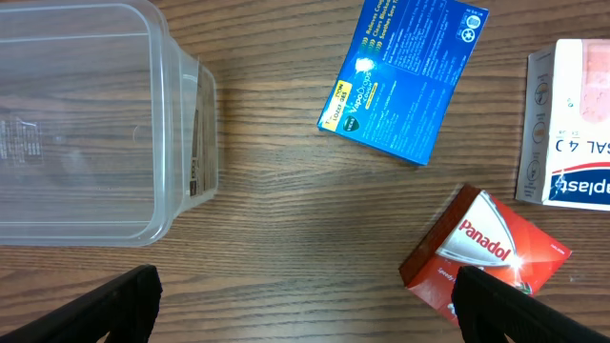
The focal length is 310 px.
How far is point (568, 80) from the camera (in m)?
0.193
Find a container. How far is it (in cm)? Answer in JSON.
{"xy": [109, 151], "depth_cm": 27.4}
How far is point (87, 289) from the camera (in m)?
0.284
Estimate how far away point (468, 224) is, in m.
0.210
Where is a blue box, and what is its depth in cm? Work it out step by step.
Location: (416, 34)
Endpoints: (349, 48), (453, 89)
Span in pixels = √((453 - 349)² + (89 - 48)²) = 112 px
Physical span ≈ 7.6 cm
Distance from the camera = focal length × physical span / span in pixels = 310 × 7.6 / 112 = 21.0 cm
